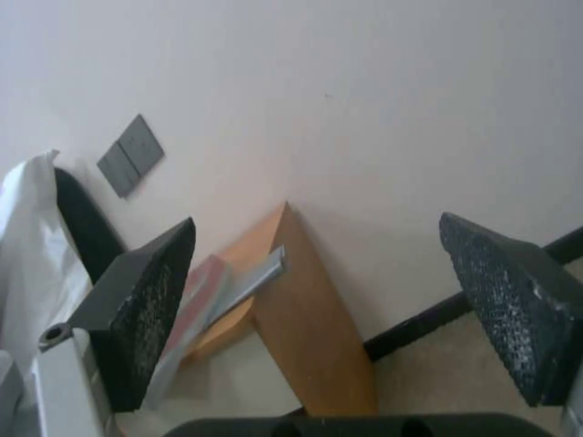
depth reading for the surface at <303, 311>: 584 mm
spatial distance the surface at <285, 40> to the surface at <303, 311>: 420 mm
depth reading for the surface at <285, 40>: 614 mm
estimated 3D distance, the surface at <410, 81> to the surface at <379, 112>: 77 mm
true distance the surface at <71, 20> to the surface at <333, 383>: 801 mm
